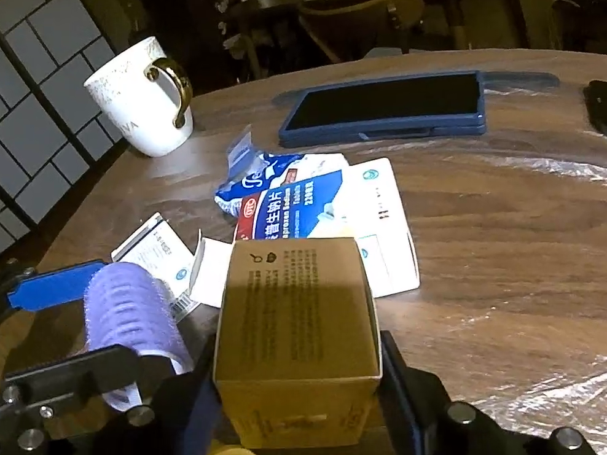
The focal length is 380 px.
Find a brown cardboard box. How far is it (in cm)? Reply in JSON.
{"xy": [298, 325], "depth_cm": 11.0}
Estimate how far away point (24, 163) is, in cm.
230.9
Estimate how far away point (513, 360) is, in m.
0.14
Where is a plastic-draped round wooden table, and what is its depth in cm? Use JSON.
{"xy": [534, 270], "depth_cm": 15.9}
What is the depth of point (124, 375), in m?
0.11
